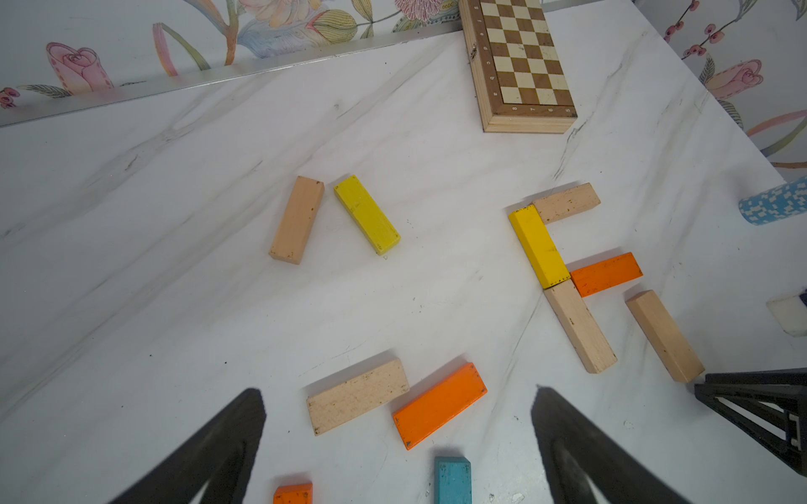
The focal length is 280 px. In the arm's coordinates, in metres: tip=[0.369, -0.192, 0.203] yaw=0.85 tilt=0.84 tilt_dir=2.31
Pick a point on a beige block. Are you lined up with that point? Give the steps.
Beige block: pixel (368, 391)
Spot straight below the gripper: (376, 378)
Error right in the picture: about -0.007 m
Error up in the picture: about -0.010 m
Picture right, in the arm's axes = (cos(yaw), sin(yaw)) = (cos(0.85), sin(0.85)) = (0.660, 0.751)
Picture up, in the arm's axes = (-sin(yaw), cos(yaw)) = (-0.751, 0.660)
Move = error right * picture right + error up * picture up = -0.007 * (0.660, 0.751) + (-0.010) * (-0.751, 0.660) = (0.003, -0.012) m
Goal = tip + move = (0.369, -0.192) + (0.003, -0.012) = (0.372, -0.204) m
Length of the move = sqrt(0.003^2 + (-0.012)^2) = 0.012 m
Lined up (within 0.02 m)? 0.012 < 0.02, so yes
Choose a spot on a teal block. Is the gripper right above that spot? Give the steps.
Teal block: pixel (452, 468)
Spot straight below the gripper: (376, 378)
Error right in the picture: about 0.067 m
Error up in the picture: about -0.067 m
Picture right, in the arm's axes = (cos(yaw), sin(yaw)) = (cos(0.85), sin(0.85)) = (0.660, 0.751)
Picture up, in the arm's axes = (-sin(yaw), cos(yaw)) = (-0.751, 0.660)
Move = error right * picture right + error up * picture up = 0.067 * (0.660, 0.751) + (-0.067) * (-0.751, 0.660) = (0.095, 0.006) m
Goal = tip + move = (0.369, -0.192) + (0.095, 0.006) = (0.464, -0.186) m
Length of the move = sqrt(0.095^2 + 0.006^2) = 0.095 m
Lined up (within 0.02 m)? 0.095 >= 0.02, so no
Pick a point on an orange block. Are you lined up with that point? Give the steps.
Orange block: pixel (427, 413)
Spot straight below the gripper: (376, 378)
Error right in the picture: about 0.046 m
Error up in the picture: about -0.029 m
Picture right, in the arm's axes = (cos(yaw), sin(yaw)) = (cos(0.85), sin(0.85)) = (0.660, 0.751)
Picture up, in the arm's axes = (-sin(yaw), cos(yaw)) = (-0.751, 0.660)
Move = error right * picture right + error up * picture up = 0.046 * (0.660, 0.751) + (-0.029) * (-0.751, 0.660) = (0.052, 0.015) m
Goal = tip + move = (0.369, -0.192) + (0.052, 0.015) = (0.421, -0.177) m
Length of the move = sqrt(0.052^2 + 0.015^2) = 0.054 m
Lined up (within 0.02 m)? 0.054 >= 0.02, so no
